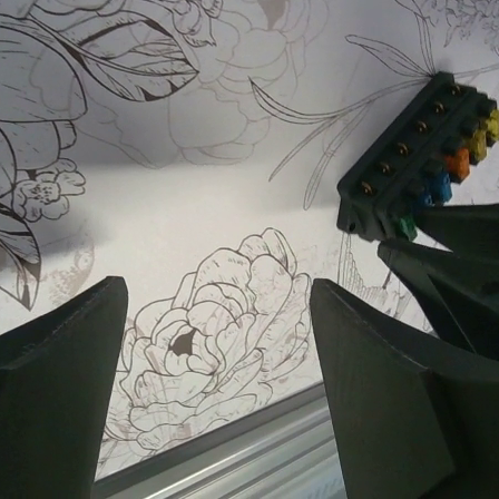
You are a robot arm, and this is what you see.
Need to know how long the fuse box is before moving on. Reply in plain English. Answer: That's around 10.0 cm.
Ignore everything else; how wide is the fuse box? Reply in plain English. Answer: Close to 5.0 cm.
